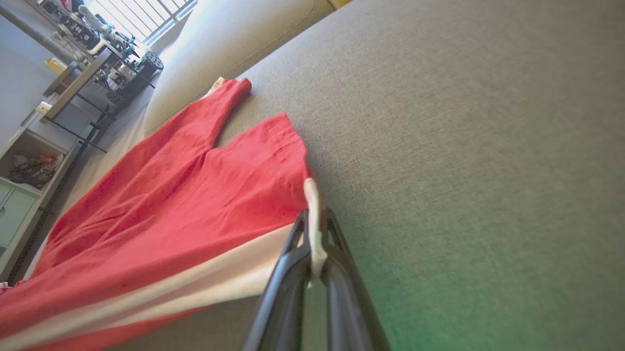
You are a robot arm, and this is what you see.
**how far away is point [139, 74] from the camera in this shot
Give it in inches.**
96.0 in

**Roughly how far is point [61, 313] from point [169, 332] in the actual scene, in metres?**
0.084 m

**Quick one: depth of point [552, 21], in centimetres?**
14.9 cm

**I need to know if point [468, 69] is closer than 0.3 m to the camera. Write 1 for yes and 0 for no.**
1

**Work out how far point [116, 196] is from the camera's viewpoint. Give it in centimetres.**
25.1 cm

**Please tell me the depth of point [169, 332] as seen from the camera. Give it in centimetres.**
16.4 cm

